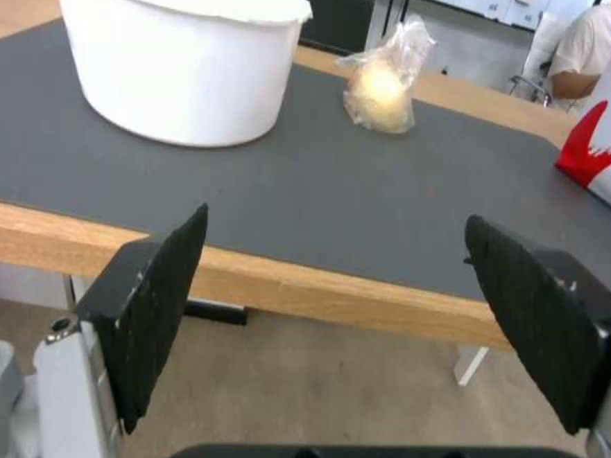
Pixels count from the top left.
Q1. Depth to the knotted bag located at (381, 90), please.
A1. Approximately 40.2 centimeters.

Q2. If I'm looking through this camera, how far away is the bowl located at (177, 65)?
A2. Approximately 25.0 centimeters.

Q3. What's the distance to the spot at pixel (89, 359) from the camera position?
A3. Approximately 7.0 centimeters.

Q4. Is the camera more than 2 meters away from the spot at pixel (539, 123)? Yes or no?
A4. No.

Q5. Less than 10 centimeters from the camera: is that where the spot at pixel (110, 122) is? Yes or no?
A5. No.

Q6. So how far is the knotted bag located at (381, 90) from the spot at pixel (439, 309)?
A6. Approximately 23.1 centimeters.

